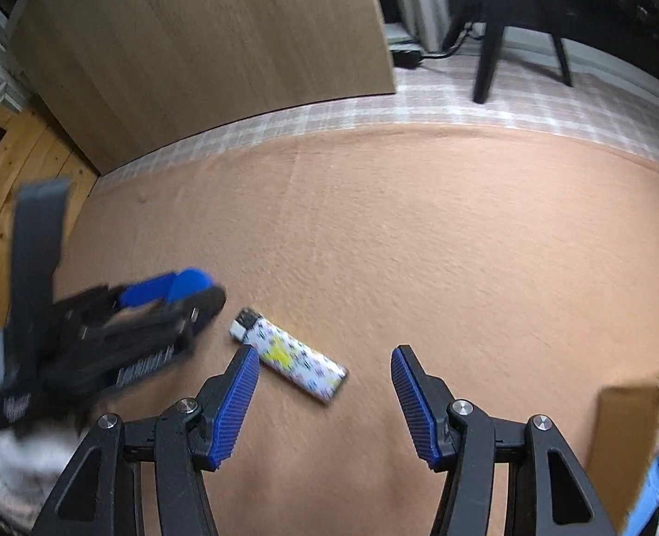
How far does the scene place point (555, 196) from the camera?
0.151m

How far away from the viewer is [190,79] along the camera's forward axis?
0.248 m

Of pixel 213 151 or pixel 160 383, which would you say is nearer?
pixel 160 383

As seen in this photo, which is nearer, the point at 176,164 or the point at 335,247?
the point at 335,247

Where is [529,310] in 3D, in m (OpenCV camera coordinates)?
(0.116, 0.024, 0.135)

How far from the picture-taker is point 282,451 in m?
0.149

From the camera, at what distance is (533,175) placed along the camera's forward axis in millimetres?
162

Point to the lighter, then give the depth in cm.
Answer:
(290, 354), 16.0 cm

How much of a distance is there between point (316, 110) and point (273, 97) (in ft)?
0.174

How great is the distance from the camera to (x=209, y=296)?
184 mm

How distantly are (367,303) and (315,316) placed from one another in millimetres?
33

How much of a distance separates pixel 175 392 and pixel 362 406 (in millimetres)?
148

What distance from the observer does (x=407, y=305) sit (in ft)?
0.527

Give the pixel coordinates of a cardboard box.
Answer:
[624, 442]

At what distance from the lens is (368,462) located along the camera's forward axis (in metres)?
0.133

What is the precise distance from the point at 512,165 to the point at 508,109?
0.254ft

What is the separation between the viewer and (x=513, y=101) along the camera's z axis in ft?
0.638

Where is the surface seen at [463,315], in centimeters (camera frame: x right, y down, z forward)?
(7.6, 2.6, 14.8)

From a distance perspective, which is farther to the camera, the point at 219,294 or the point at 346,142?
the point at 346,142

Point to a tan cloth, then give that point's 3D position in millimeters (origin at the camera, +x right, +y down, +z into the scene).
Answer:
[415, 233], at (55, -22, 175)
